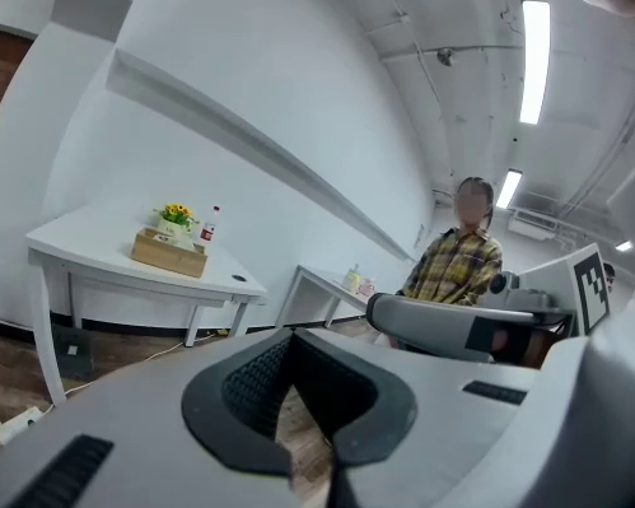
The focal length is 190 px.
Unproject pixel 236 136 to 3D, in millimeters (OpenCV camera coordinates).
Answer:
(-468, -691, 946)

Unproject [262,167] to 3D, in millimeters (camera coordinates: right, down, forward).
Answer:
(-351, -569, 1148)

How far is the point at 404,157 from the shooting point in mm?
2345

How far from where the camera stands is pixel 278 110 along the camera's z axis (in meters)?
0.929

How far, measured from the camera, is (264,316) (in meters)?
1.645

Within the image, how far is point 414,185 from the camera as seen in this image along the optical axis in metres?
2.902

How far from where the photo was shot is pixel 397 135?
6.771 ft

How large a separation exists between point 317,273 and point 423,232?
11.314 feet

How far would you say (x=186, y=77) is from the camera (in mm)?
533

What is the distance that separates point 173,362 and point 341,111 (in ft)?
5.634

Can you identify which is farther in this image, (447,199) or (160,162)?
(447,199)

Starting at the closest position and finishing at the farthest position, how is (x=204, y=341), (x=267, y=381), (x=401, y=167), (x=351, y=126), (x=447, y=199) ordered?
1. (x=267, y=381)
2. (x=204, y=341)
3. (x=351, y=126)
4. (x=401, y=167)
5. (x=447, y=199)

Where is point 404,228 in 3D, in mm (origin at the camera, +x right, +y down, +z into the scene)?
(1438, -403, 3081)

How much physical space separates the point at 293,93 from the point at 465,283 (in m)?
1.363

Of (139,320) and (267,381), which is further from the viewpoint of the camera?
(139,320)

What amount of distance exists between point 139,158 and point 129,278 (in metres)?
0.683

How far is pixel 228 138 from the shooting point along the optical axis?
91.9 centimetres

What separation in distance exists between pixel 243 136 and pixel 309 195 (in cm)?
70.8

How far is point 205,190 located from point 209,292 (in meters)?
0.672

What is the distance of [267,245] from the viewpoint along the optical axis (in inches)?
55.30

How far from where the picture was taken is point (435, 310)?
0.097 meters

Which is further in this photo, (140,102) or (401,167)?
(401,167)

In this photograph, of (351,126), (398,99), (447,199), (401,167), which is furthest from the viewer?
(447,199)
